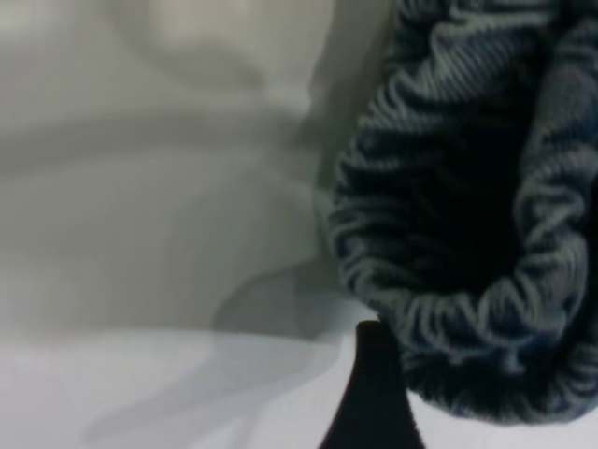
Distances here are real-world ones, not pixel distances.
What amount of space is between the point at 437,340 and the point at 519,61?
2.32 inches

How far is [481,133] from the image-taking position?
0.412 feet

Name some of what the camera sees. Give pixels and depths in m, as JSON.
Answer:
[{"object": "ruffled waistband", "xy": [448, 234], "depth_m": 0.132}]

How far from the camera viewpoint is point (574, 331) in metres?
0.105

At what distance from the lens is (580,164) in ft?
0.329

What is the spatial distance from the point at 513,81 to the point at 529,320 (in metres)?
0.050

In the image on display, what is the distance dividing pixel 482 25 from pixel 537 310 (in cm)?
5.6

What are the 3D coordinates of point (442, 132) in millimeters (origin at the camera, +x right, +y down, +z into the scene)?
(30, -21, 124)

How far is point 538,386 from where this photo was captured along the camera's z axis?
4.26 inches

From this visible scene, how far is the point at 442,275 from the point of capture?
0.421 feet

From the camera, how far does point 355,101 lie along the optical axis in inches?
5.27

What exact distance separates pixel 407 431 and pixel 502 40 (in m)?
0.078

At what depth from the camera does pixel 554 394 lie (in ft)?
0.355

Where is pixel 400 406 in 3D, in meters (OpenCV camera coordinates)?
(0.015, 0.028, 0.093)

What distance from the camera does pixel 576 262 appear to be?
99 mm
